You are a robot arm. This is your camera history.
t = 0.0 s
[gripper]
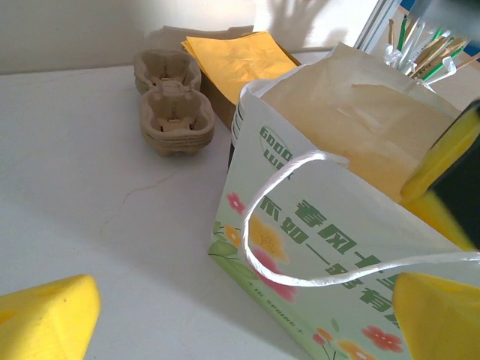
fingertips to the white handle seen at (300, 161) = right: 23 mm / up: 25 mm / forward: 46 mm
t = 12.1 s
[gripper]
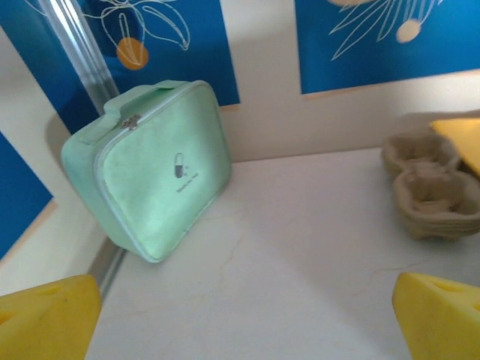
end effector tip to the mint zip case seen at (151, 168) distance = 356 mm
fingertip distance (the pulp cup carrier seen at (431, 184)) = 444 mm
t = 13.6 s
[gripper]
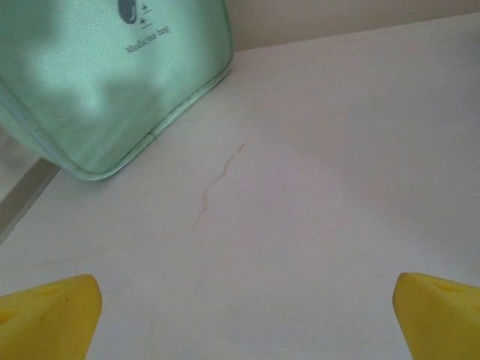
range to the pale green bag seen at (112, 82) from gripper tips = 229 mm
